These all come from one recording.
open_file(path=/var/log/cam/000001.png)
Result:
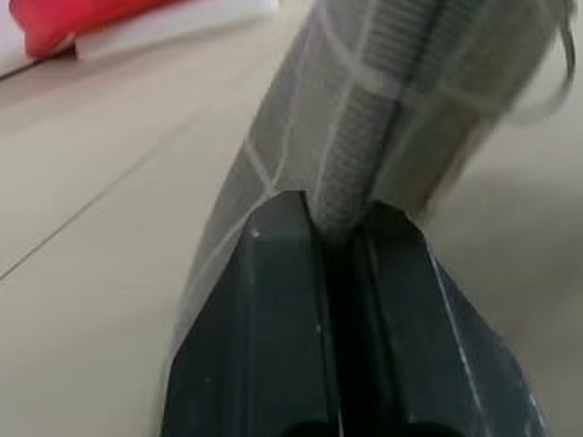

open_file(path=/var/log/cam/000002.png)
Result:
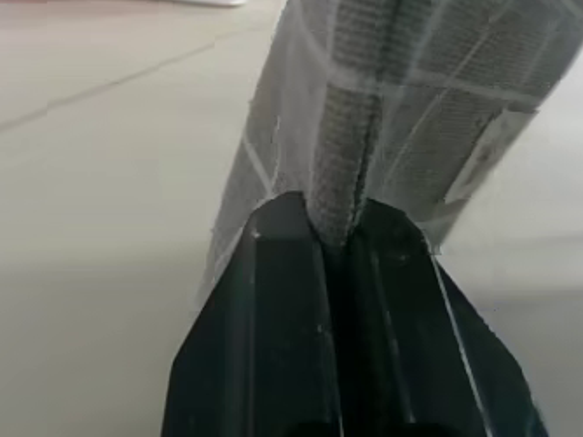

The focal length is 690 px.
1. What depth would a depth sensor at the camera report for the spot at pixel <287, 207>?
80 mm
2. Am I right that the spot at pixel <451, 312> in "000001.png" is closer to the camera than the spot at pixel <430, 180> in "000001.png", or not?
yes
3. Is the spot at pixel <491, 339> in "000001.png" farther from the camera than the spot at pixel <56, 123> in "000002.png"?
no
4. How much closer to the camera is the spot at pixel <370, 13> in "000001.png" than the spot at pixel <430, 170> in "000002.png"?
48 mm
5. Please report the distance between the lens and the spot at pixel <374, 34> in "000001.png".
73 mm
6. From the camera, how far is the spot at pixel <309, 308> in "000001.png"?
67 mm
